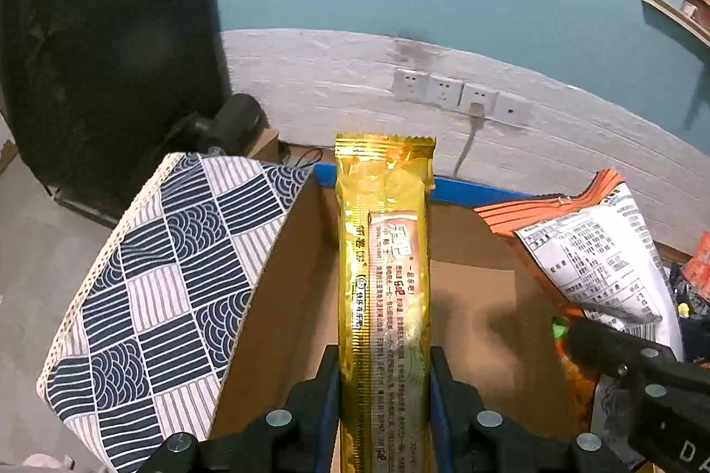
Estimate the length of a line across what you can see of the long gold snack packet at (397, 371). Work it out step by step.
Actual size ≈ 2.8 cm
Edges: (340, 371), (429, 371)
Size in the image = 429 − 340 = 89 px
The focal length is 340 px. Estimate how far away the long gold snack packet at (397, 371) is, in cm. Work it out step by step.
Depth = focal length × actual size ÷ size in the image = 340 × 2.8 ÷ 89 = 10.7 cm
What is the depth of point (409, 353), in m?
0.103
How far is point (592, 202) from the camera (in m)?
0.129
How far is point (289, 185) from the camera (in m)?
0.403
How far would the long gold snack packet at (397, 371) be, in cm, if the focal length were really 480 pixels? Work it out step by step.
Depth = focal length × actual size ÷ size in the image = 480 × 2.8 ÷ 89 = 15.1 cm
